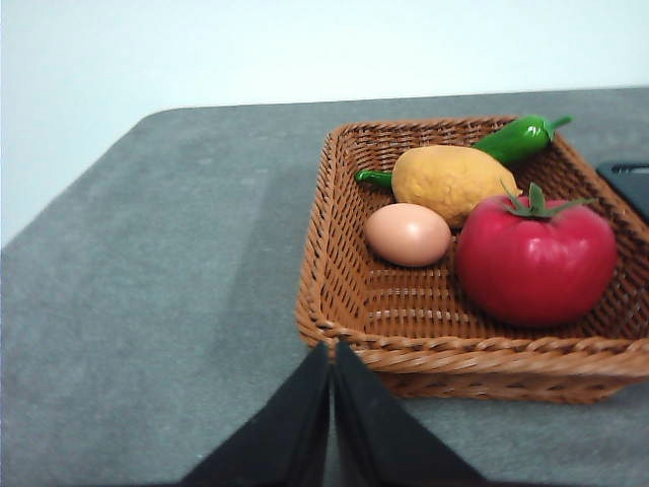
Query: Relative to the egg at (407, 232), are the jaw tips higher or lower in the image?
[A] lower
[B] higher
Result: A
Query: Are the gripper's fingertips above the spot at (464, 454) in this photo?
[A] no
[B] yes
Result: B
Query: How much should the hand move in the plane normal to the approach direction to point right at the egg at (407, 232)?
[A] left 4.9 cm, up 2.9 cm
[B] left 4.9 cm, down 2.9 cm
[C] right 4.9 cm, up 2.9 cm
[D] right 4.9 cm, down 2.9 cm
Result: D
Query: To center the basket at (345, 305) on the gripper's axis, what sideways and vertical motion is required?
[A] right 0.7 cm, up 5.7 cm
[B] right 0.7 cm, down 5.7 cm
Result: B
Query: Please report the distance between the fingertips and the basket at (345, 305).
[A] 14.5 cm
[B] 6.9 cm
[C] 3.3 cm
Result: A
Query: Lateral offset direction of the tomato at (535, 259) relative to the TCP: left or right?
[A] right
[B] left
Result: A
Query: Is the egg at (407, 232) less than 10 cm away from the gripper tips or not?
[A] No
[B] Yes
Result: A
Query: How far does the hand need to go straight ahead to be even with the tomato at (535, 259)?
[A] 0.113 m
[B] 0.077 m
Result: A
